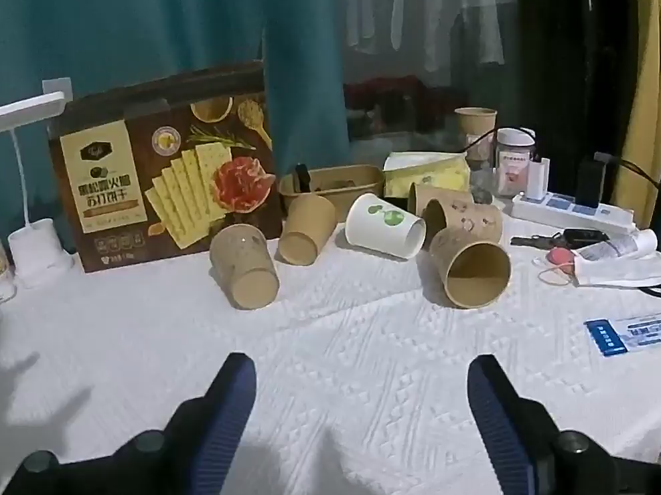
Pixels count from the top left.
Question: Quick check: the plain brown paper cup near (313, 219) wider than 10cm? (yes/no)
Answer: no

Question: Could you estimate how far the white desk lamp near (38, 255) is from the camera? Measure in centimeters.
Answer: approx. 53.6cm

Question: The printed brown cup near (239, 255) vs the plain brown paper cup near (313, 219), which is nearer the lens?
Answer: the printed brown cup

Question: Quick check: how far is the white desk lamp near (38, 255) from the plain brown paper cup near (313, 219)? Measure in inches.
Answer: approx. 19.0in

